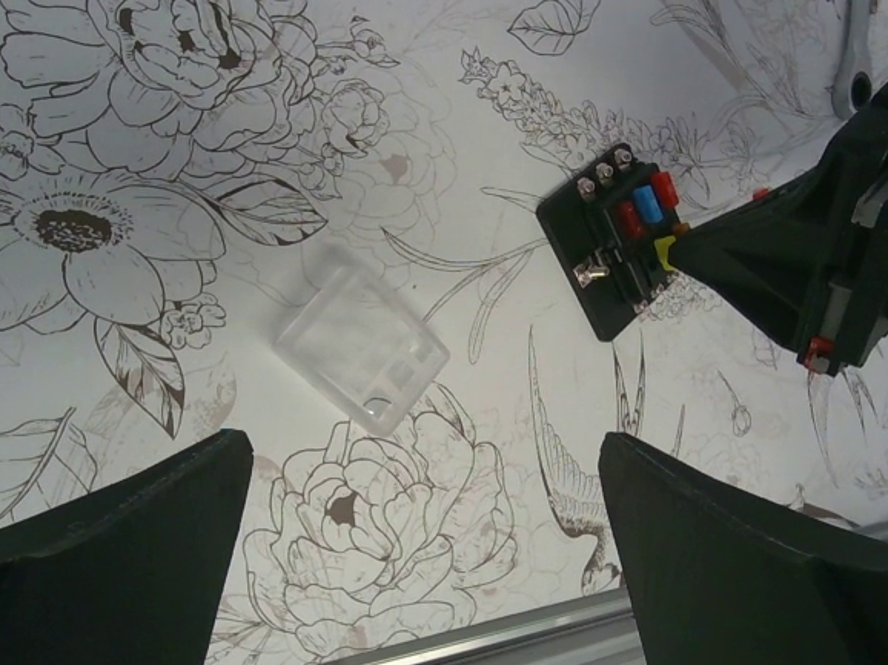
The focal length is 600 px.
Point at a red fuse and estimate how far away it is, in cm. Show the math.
Position in the image: (664, 185)
Opposite edges: (658, 172), (671, 208)
Span in the image = √((671 − 658)² + (208 − 172)²) = 38 px
Real span ≈ 2.0 cm
Distance = focal length × real span ÷ span in the image = 600 × 2.0 ÷ 38 = 31.6 cm
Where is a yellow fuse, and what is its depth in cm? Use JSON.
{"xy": [664, 244], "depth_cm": 31.3}
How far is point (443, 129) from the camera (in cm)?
27.3
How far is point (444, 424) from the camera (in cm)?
29.2
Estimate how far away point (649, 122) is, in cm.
33.2
